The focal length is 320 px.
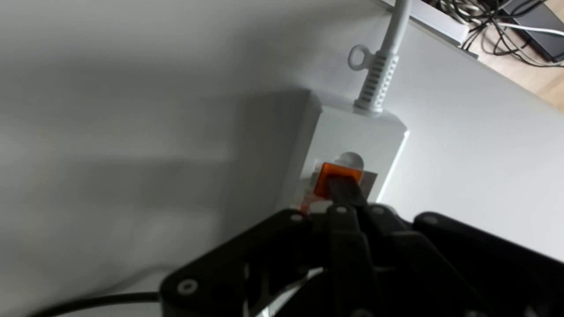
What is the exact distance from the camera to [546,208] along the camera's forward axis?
0.736 feet

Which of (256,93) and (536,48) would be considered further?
(536,48)

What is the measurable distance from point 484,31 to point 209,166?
0.961m

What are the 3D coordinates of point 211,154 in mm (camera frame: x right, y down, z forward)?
(-47, -3, 208)

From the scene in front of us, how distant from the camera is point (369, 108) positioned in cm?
16.9

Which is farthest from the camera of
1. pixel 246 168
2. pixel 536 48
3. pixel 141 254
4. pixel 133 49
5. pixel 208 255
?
pixel 536 48

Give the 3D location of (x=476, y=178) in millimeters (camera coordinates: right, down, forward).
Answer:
(128, 12, 215)

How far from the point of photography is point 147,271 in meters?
0.244

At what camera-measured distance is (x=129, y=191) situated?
0.219 meters

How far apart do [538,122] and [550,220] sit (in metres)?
0.079

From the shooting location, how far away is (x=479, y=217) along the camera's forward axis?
8.95 inches

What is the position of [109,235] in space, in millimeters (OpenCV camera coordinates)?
(-126, 54, 232)

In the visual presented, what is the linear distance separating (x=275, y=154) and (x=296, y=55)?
6.2 centimetres

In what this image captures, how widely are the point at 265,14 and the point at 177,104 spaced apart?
0.073 meters

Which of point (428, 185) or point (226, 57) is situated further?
point (428, 185)

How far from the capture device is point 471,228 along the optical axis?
0.117 metres

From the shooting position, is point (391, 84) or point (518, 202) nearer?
point (391, 84)

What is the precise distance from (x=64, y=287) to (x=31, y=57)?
0.174 m

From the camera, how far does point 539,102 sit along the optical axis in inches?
7.66

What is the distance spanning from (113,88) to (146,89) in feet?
0.065

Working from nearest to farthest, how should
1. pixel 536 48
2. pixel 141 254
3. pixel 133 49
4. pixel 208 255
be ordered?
pixel 208 255 < pixel 133 49 < pixel 141 254 < pixel 536 48

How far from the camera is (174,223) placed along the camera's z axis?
22.8 centimetres

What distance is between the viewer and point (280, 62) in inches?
7.31
